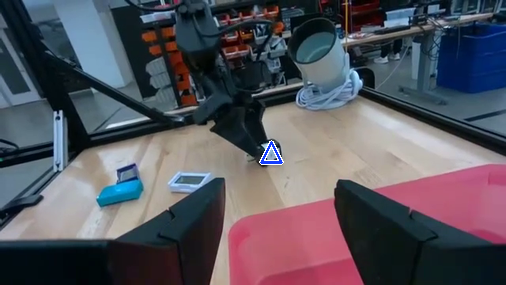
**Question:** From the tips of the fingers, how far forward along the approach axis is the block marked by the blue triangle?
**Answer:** Approximately 28.6 cm.

